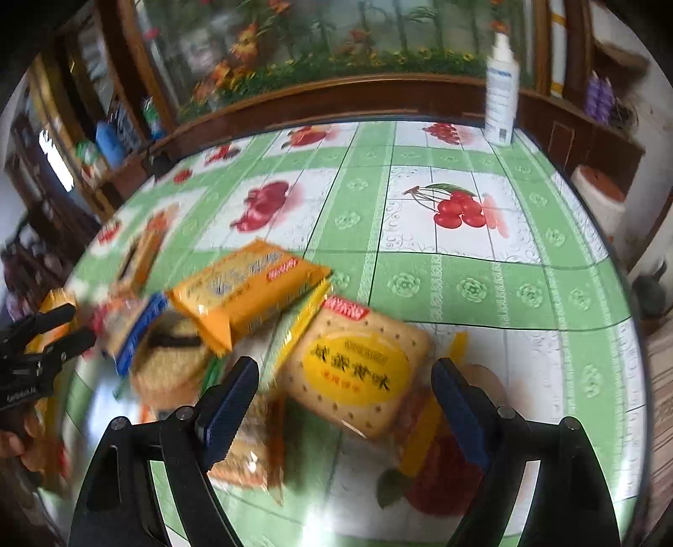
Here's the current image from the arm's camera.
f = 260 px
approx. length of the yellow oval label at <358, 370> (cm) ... 5.7
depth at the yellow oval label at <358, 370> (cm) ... 12.9
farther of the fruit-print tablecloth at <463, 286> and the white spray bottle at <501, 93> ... white spray bottle
